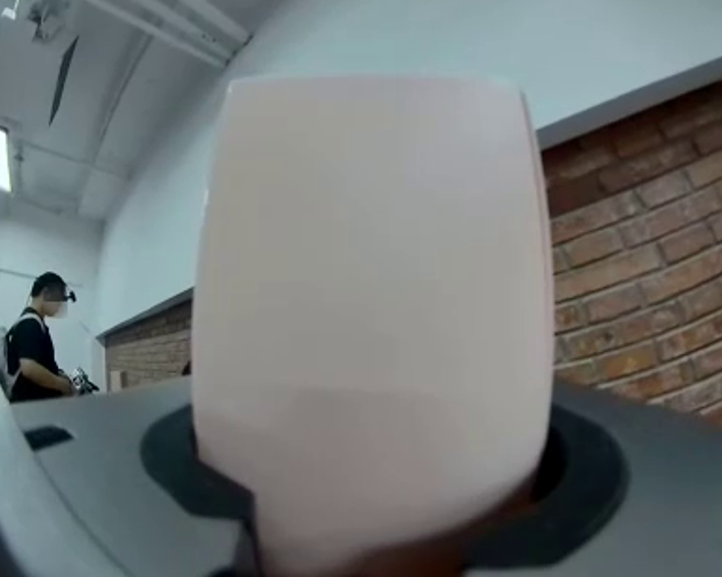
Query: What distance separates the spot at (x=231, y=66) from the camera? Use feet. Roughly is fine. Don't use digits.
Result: four feet
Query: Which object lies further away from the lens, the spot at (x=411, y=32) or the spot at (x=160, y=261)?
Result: the spot at (x=160, y=261)
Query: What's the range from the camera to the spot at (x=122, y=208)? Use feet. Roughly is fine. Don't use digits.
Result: eight feet
